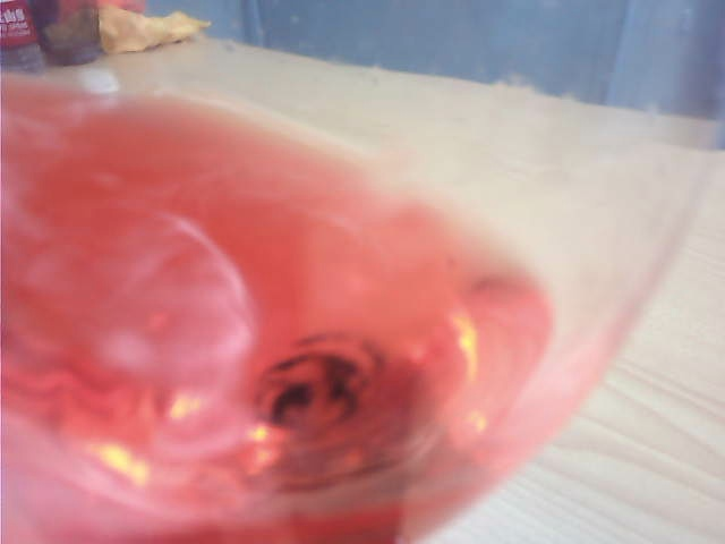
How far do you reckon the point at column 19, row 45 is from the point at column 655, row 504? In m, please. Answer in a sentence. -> The distance of the point at column 19, row 45 from the point at column 655, row 504 is about 0.749 m.
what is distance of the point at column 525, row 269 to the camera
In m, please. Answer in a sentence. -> The distance between the lens and the point at column 525, row 269 is 0.280 m.
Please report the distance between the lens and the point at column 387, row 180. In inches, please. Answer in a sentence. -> In camera coordinates, the point at column 387, row 180 has a depth of 15.2 in.
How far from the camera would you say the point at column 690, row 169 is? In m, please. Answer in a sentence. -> The distance between the lens and the point at column 690, row 169 is 0.406 m.
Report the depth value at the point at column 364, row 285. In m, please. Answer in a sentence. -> From the viewpoint of this photo, the point at column 364, row 285 is 0.267 m away.
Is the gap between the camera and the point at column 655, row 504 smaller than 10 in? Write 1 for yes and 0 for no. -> 1
